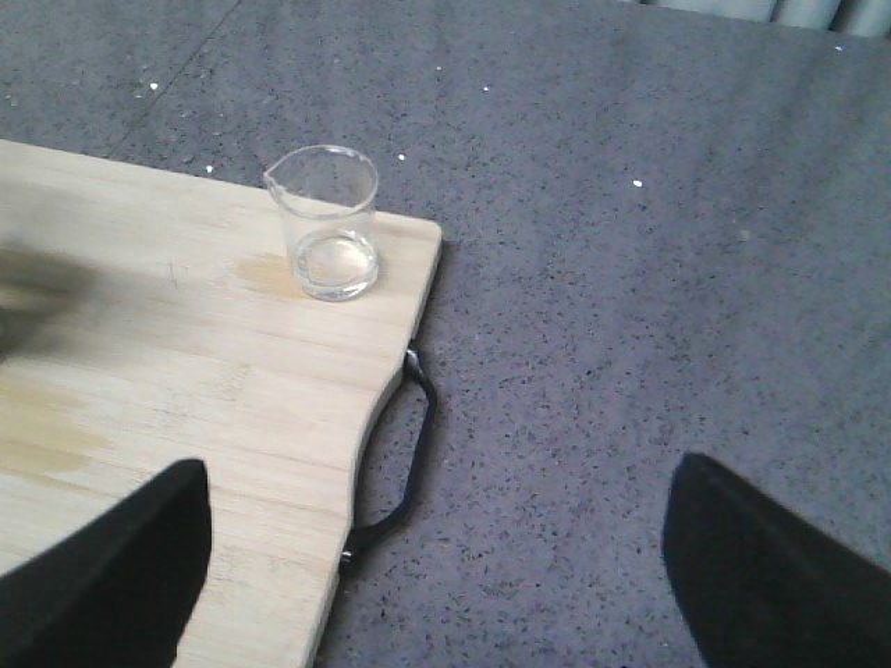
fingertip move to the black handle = Left: 33 mm, down: 103 mm, forward: 123 mm
